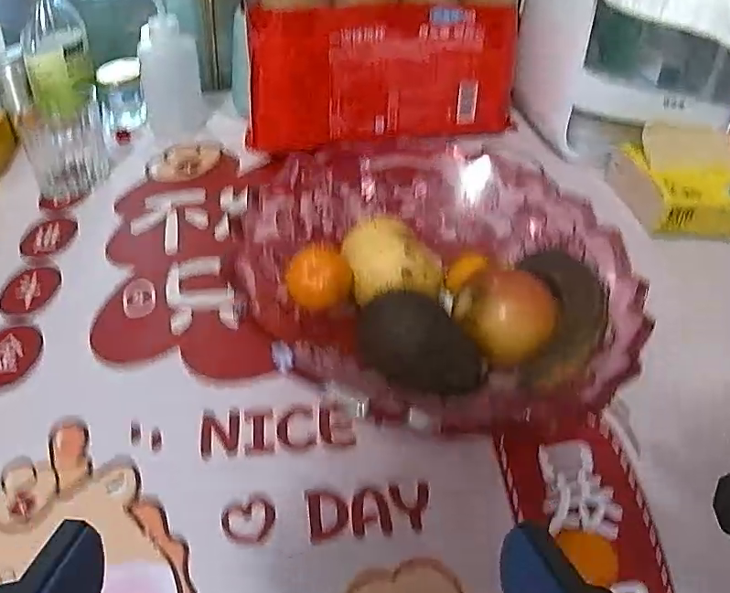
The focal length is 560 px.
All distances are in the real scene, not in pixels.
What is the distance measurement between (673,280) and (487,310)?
256 mm

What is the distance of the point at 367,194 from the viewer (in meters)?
0.436

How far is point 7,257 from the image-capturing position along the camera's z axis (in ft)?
1.367

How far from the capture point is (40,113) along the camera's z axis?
1.717 ft

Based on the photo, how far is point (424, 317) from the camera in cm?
31.3

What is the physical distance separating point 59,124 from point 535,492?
1.598 ft

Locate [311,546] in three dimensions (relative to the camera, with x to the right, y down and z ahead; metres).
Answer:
(-0.026, 0.132, 0.275)

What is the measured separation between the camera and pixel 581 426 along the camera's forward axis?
13.67 inches

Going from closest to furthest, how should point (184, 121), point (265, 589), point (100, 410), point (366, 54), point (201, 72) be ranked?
point (265, 589) → point (100, 410) → point (366, 54) → point (184, 121) → point (201, 72)

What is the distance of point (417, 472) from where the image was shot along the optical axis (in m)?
0.313

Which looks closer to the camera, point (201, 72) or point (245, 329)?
point (245, 329)

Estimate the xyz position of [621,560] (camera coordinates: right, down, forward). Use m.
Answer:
(0.157, 0.148, 0.281)

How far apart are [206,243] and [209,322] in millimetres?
88

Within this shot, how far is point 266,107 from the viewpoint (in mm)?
496

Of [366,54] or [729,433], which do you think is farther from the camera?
[366,54]

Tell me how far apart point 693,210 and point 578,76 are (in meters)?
0.172

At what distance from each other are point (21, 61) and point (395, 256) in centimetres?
47.4

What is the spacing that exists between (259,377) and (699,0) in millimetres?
543

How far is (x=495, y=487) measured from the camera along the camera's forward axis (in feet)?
1.017

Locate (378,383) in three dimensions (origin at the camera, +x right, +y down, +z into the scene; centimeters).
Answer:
(0.7, 4.7, 30.6)

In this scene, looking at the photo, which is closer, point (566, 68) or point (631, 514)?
point (631, 514)

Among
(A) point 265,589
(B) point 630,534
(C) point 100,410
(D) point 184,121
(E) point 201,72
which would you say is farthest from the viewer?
(E) point 201,72

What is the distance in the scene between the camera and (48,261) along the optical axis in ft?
1.363
